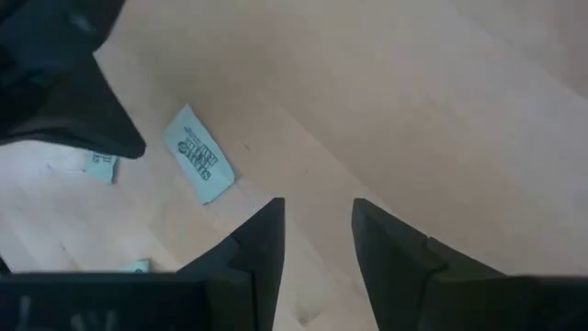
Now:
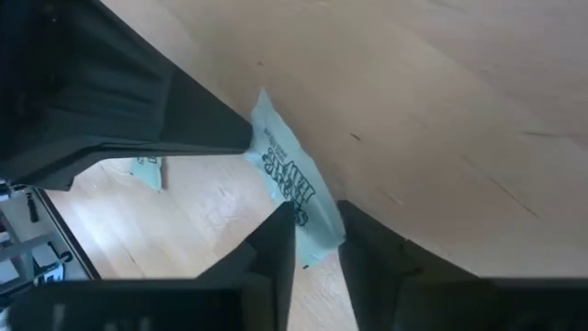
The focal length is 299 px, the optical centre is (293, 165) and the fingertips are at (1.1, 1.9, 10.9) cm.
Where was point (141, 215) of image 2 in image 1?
[84, 203]
